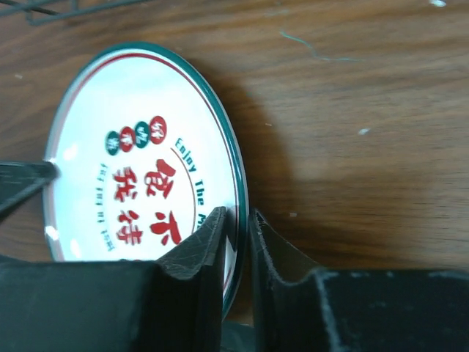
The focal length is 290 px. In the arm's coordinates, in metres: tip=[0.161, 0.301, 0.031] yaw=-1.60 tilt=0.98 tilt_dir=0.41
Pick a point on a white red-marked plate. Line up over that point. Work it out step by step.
White red-marked plate: at (143, 150)
Spot straight below the gripper: (237, 215)
Error right in the image ≈ -0.077 m
Error up in the image ≈ 0.036 m
Image right, in the arm's axes = (cos(yaw), sin(yaw)) = (cos(-1.60), sin(-1.60)) = (-0.029, -1.000)
Image up, in the arm's axes = (-sin(yaw), cos(yaw)) = (1.000, -0.029)
Move = error right × image right + error up × image up = -0.077 × (-0.029, -1.000) + 0.036 × (1.000, -0.029) = (0.038, 0.076) m
Target = tip + move = (0.161, 0.301) + (0.038, 0.076) = (0.199, 0.377) m
Distance to move = √(0.038² + 0.076²) = 0.085 m
Lined up before moving (within 0.02 m)? 0.085 ≥ 0.02, so no
